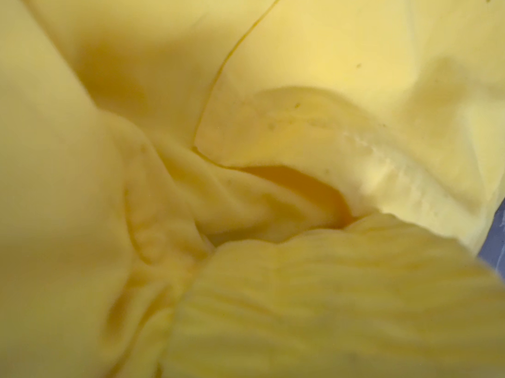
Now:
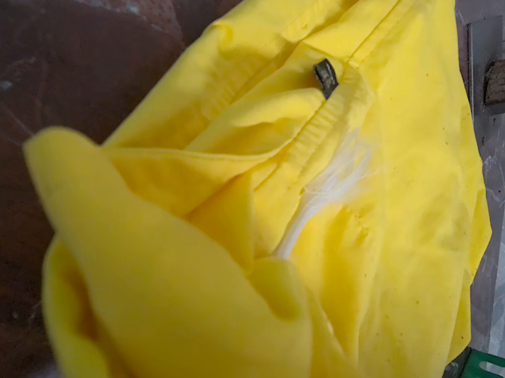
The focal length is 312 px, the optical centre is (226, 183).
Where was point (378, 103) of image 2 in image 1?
out of view
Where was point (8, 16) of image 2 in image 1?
out of view
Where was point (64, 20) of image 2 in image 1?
out of view
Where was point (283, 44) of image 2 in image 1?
out of view
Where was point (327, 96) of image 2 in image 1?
out of view
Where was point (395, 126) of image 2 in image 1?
out of view
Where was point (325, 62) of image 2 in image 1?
out of view
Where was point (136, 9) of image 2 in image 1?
out of view
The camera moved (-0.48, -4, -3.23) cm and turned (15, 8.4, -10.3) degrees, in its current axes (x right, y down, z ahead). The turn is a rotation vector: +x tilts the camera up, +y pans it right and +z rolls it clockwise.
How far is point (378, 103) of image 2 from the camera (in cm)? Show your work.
Same point in image 1: out of view, so can't triangulate
Estimated depth: about 18.4 cm
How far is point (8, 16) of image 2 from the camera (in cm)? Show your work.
Same point in image 1: out of view, so can't triangulate
Estimated depth: about 8.5 cm
